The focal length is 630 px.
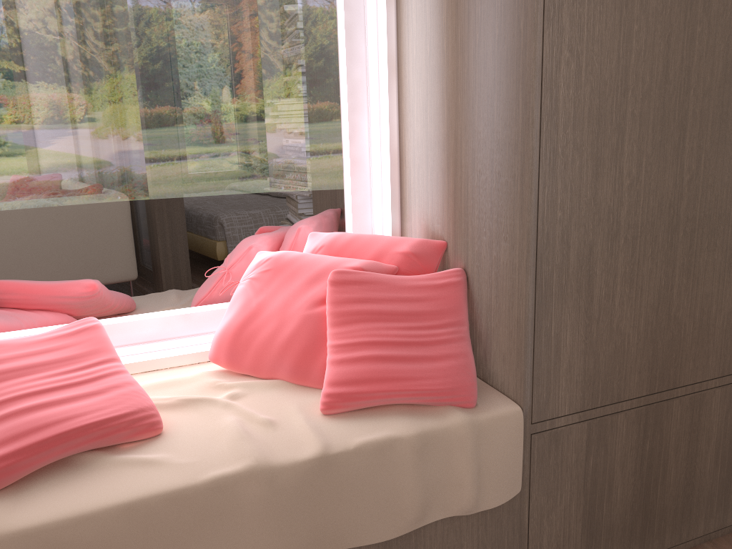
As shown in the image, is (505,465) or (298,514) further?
(505,465)

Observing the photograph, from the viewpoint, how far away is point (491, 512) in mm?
1404

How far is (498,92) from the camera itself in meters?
1.32

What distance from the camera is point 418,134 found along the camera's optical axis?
168 centimetres

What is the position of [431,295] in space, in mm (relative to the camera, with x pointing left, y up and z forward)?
(-152, -49, 1473)

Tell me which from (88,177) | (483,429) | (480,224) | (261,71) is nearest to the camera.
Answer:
(483,429)

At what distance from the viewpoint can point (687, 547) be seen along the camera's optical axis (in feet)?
5.57

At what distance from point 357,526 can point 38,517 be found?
0.57 metres

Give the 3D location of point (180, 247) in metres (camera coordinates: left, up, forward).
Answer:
(0.51, 0.07, 1.74)

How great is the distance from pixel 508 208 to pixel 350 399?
52cm

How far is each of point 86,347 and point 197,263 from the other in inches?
17.6

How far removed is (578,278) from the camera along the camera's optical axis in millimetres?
1364

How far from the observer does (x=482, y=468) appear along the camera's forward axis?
1.35 m

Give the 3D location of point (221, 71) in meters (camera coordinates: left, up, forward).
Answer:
(0.38, 0.54, 1.68)

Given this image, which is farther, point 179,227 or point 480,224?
point 179,227

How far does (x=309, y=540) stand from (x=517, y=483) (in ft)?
1.59

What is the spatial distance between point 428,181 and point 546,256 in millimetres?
448

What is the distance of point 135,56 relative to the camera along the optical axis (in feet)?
5.24

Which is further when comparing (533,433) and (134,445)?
(533,433)

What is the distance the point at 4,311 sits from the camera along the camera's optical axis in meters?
1.60

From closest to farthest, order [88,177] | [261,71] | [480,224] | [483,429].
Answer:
1. [483,429]
2. [480,224]
3. [88,177]
4. [261,71]

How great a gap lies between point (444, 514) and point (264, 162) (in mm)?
1032

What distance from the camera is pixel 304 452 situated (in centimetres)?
121
